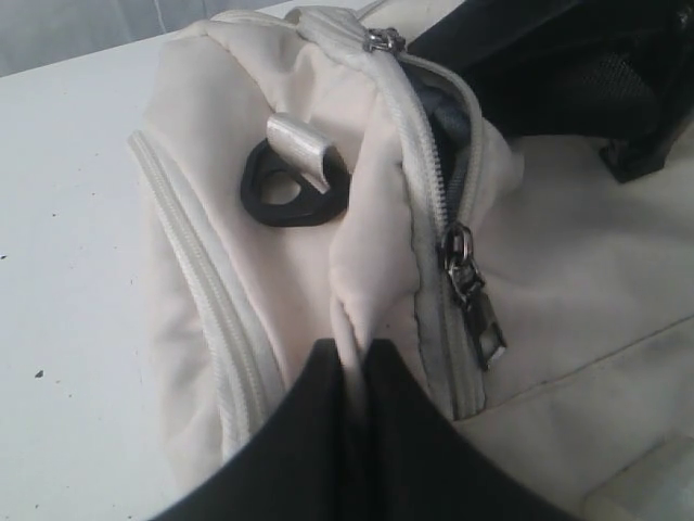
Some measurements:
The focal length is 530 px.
how far the surface at [113, 488] from the surface at [128, 359]
Report lengths in cm. Answer in JSON.
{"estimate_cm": 7}
Does the surface at [128, 359] lie farther from the camera than the surface at [23, 130]? Answer in JSON.
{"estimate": false}
Work out how far the surface at [43, 71] is from the camera's viewpoint. Report lengths in cm. Answer in JSON.
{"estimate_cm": 46}
How far back from the lens is the surface at [59, 309] in cm? Answer in JSON.
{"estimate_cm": 32}
So how far away from us is the surface at [82, 207] in this picture in cm? Answer in JSON.
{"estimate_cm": 37}
Check whether the distance from the camera to the surface at [113, 488] is below 16 cm. Answer in JSON.
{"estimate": false}
How far is the surface at [84, 297] from the surface at [23, 130] in cm? Answer in JSON.
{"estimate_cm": 17}
Find the depth of the surface at [84, 297]. Report lengths in cm. Answer in JSON.
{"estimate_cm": 32}
